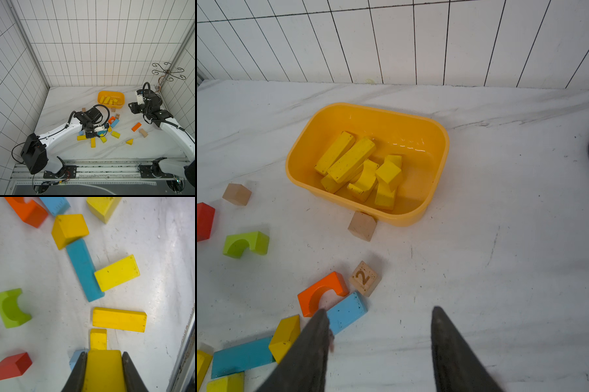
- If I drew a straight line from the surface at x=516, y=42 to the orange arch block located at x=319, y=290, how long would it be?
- approximately 48 centimetres
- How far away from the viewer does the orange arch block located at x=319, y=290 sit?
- approximately 30 centimetres
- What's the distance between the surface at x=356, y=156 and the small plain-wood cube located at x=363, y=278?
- approximately 19 centimetres
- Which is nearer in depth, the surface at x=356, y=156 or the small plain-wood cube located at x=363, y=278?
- the small plain-wood cube located at x=363, y=278
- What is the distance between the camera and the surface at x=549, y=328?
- approximately 27 centimetres
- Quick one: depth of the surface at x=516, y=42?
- approximately 38 centimetres
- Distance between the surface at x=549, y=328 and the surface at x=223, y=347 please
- approximately 43 centimetres
